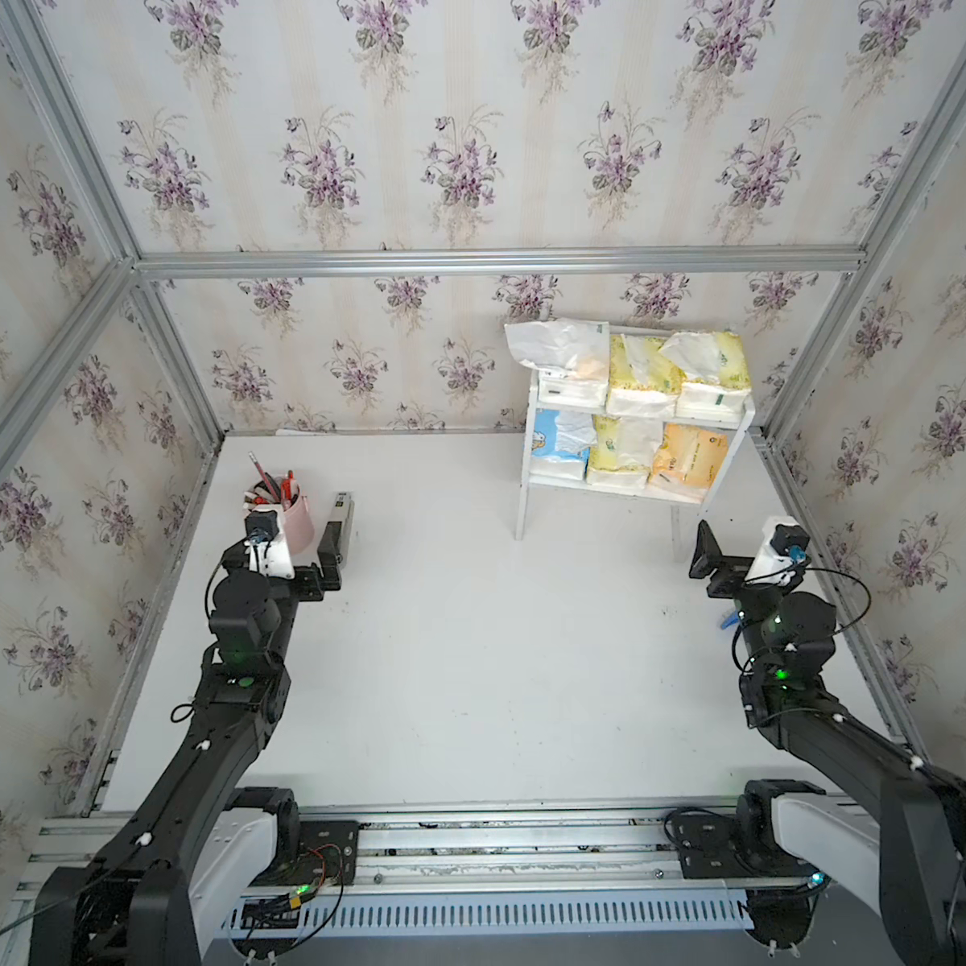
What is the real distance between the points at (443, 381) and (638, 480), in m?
0.461
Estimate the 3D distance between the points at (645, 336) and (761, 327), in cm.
40.5
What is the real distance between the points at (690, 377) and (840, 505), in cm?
55.0
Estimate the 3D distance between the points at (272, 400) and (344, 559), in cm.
39.5
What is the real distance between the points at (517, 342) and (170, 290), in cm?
62.8
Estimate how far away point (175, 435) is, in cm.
112.3
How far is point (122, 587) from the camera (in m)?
0.957
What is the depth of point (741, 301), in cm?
105.8
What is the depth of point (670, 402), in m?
0.756
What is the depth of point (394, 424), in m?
1.246
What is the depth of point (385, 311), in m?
1.057
